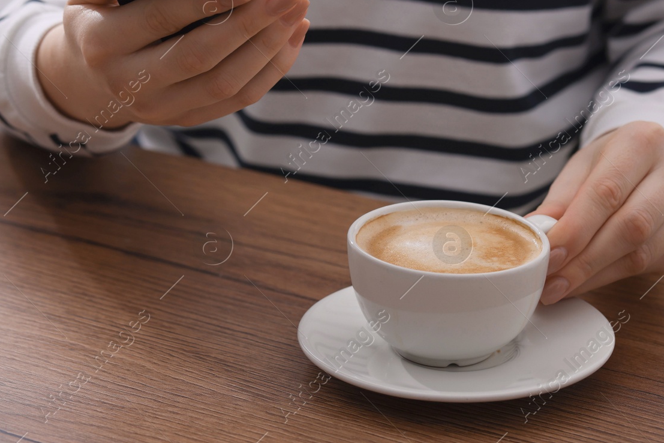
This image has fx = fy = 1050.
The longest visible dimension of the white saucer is 14.7 centimetres.
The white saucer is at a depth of 48.2 centimetres.
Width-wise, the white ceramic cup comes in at 8.4 centimetres.
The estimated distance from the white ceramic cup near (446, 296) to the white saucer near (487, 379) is 4.6 centimetres.
